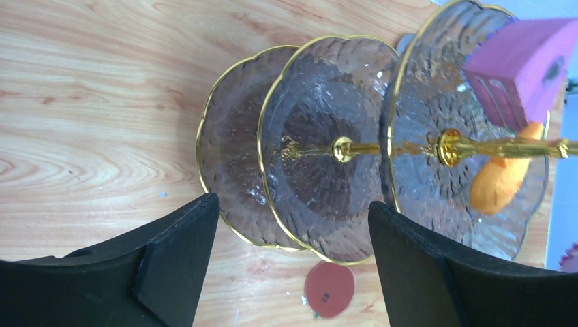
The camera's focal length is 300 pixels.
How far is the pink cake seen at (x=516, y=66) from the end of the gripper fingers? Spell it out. Twelve centimetres
